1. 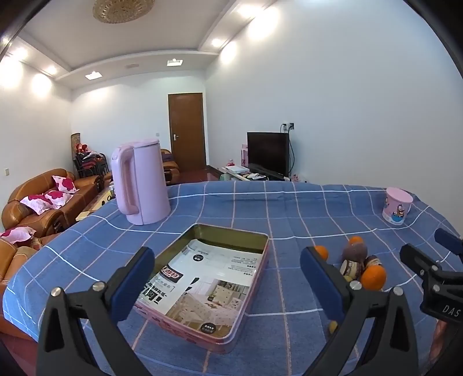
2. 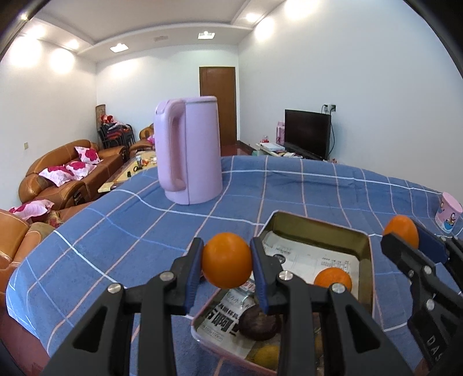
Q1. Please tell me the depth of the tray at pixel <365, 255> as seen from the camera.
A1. ~17 cm

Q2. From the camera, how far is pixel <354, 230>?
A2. ~19 cm

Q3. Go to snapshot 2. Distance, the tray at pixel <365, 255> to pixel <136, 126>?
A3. ~444 cm

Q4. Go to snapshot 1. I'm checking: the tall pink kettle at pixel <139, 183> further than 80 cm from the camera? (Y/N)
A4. N

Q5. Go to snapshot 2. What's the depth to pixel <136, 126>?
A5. ~353 cm

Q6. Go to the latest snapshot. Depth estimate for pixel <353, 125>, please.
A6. ~116 cm

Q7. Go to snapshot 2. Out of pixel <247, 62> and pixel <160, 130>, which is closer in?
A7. pixel <160, 130>

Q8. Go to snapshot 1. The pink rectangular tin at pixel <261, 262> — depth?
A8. ~23 cm

